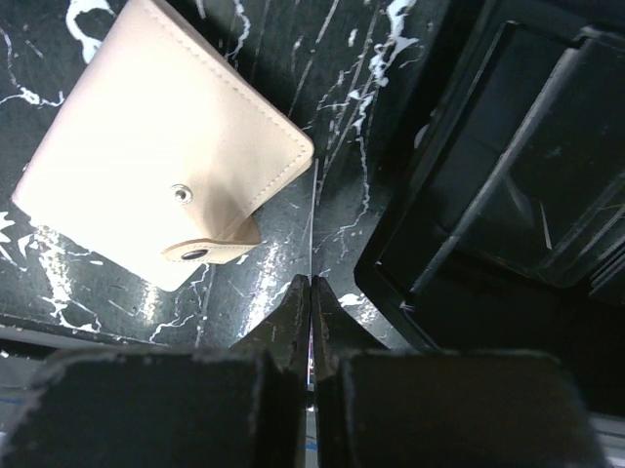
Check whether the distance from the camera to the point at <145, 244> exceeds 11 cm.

Yes.

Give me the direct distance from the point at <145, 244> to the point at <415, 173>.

They're about 11.7 cm apart.

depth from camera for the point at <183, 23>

Estimated at 12.0 cm.

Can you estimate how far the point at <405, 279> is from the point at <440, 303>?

roughly 2.2 cm

